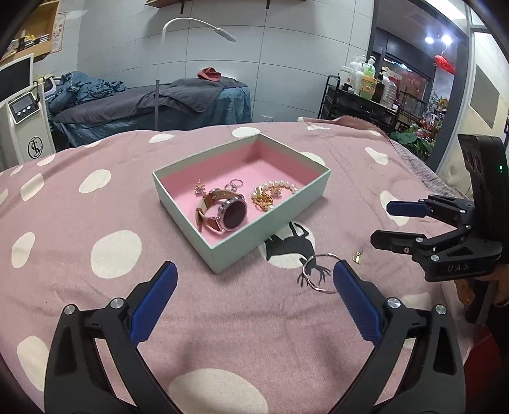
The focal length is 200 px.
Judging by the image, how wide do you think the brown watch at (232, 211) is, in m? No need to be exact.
0.06 m.
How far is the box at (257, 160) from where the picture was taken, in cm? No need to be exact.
35 cm.
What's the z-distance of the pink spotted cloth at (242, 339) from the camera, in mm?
134 mm.
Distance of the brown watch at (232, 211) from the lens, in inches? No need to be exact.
9 in.
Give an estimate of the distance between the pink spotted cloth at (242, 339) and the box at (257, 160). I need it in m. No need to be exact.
0.29 m.
